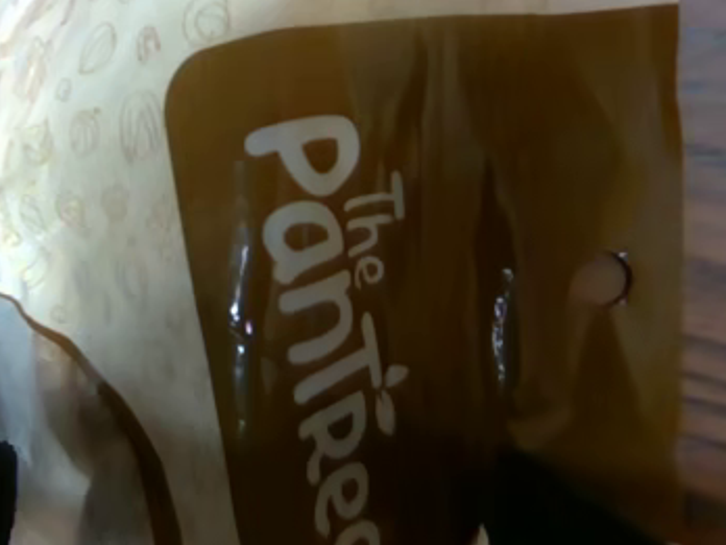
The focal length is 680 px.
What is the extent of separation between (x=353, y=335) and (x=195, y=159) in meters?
0.028

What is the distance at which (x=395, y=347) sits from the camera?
3.35 inches

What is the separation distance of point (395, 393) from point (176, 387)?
27 millimetres

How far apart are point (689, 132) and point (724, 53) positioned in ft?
0.034

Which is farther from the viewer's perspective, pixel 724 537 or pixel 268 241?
pixel 724 537

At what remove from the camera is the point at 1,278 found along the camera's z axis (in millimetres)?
94

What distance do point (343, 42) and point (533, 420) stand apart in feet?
0.187

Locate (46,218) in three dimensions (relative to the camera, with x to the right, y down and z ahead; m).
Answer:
(-0.044, -0.007, 0.088)

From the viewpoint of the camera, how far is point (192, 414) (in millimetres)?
83

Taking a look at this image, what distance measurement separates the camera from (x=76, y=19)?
0.086 metres

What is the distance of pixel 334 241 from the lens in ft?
0.266

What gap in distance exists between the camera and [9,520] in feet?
0.295

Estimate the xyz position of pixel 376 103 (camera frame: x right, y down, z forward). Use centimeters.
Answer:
(0.1, -2.0, 8.2)

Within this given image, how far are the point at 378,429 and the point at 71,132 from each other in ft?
0.181

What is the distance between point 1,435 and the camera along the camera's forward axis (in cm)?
9.9

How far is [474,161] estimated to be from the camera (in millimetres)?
91

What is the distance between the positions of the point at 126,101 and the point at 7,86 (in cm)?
2.7

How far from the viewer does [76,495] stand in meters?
0.090

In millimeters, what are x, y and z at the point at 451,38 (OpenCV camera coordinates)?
(11, -29, 86)
